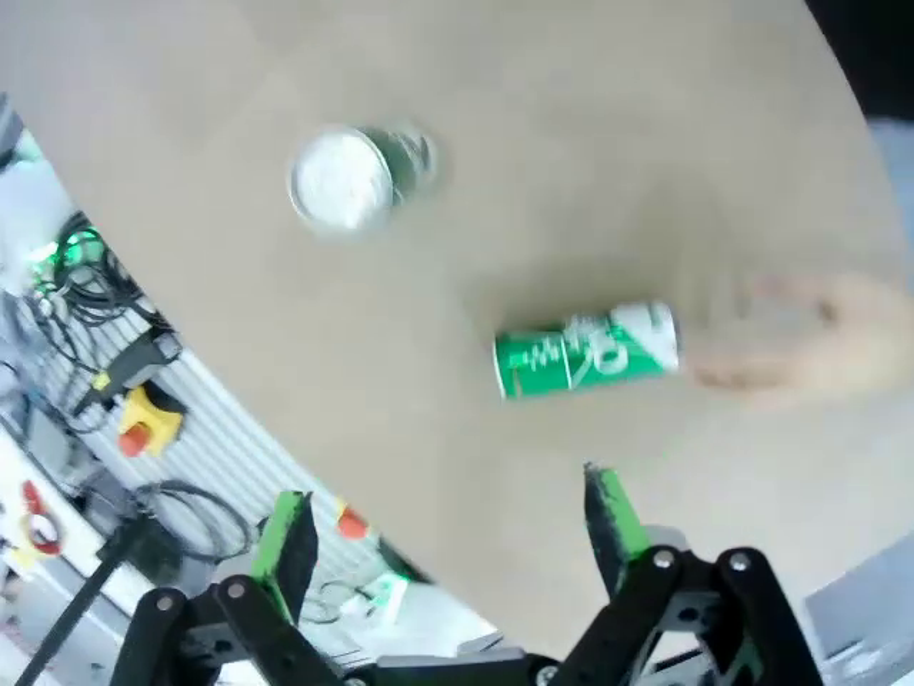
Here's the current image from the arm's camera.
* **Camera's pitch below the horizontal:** 64°
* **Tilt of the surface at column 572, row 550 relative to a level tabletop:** 0°
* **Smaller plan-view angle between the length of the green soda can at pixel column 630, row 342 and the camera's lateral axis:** 14°
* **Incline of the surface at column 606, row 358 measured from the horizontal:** 14°
